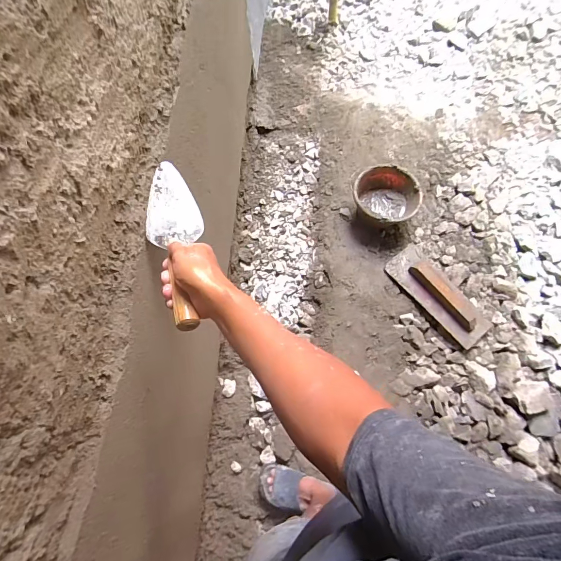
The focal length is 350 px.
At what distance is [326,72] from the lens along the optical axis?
5.730 feet

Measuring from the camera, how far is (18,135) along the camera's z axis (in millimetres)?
345

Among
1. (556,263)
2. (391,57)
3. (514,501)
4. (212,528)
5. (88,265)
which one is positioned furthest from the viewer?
(391,57)

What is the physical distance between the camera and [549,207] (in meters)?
1.494

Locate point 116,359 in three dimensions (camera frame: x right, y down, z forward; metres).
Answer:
(-0.247, 0.118, 0.531)

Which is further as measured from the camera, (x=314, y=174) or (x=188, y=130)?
(x=314, y=174)

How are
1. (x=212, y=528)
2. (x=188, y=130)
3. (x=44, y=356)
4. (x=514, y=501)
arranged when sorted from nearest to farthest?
(x=514, y=501) → (x=44, y=356) → (x=188, y=130) → (x=212, y=528)

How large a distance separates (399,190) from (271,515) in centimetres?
131.0

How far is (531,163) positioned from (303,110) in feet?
3.476

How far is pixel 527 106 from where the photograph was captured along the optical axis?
5.411 feet

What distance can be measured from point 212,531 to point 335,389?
3.904 ft

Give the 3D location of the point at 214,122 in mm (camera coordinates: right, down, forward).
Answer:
(-189, -456, 1017)

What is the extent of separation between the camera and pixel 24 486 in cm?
37.8

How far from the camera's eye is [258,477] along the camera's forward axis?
1262 mm

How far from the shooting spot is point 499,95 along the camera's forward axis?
1.683m

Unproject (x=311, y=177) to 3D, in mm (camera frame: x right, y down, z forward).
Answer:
(134, -448, 1537)

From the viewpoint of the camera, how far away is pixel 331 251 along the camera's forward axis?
140.9cm

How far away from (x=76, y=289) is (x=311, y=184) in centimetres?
123.1

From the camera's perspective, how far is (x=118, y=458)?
21.57 inches

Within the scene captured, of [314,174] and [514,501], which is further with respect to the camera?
[314,174]

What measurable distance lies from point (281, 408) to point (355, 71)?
1.848 m

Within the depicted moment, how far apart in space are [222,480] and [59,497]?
37.13 inches
